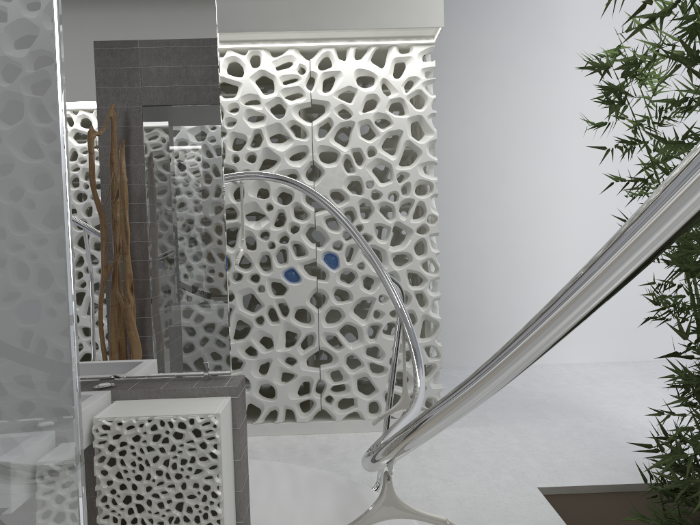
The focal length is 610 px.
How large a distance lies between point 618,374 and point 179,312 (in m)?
5.51

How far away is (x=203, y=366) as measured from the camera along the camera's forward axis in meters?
2.64

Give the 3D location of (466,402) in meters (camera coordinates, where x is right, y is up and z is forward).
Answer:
(0.24, -0.29, 1.26)

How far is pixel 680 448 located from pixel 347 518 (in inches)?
66.1

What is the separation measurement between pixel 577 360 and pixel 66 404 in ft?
23.4

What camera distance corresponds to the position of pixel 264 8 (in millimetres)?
4399

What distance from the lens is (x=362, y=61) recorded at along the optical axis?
15.9 ft

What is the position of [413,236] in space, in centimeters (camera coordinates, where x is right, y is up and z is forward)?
(51, 21, 489)

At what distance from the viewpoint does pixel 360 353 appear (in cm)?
493

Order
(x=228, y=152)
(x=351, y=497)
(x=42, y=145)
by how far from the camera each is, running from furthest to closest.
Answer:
(x=228, y=152), (x=351, y=497), (x=42, y=145)

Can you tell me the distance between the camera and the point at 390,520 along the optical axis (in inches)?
122

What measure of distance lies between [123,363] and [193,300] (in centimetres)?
41

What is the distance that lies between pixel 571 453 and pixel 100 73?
3.86m

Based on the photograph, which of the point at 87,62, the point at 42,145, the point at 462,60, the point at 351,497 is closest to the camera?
the point at 42,145

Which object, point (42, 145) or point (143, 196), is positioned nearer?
point (42, 145)

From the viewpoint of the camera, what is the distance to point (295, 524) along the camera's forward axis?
3.09m

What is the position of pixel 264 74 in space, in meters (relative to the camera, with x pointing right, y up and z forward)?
(-0.68, 1.51, 4.85)

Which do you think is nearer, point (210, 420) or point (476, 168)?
point (210, 420)

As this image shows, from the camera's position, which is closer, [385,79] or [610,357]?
[385,79]

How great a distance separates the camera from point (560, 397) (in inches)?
229

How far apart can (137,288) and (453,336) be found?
16.9ft

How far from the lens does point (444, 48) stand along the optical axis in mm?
7076

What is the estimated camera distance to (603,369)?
22.6ft
